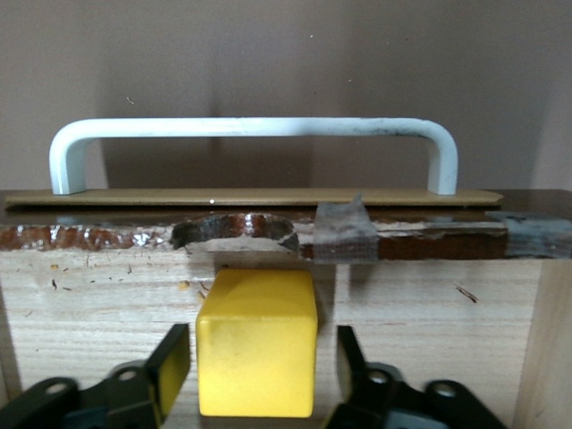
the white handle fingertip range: 0.122 meters
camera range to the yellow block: 0.141 meters
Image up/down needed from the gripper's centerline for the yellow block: up
